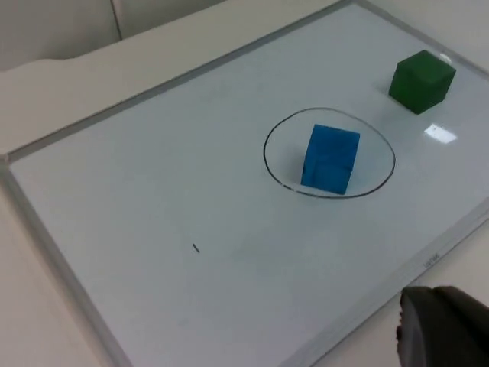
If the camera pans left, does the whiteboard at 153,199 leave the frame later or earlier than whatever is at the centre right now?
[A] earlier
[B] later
[B]
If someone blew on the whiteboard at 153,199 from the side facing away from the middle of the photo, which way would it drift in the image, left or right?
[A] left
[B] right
[B]
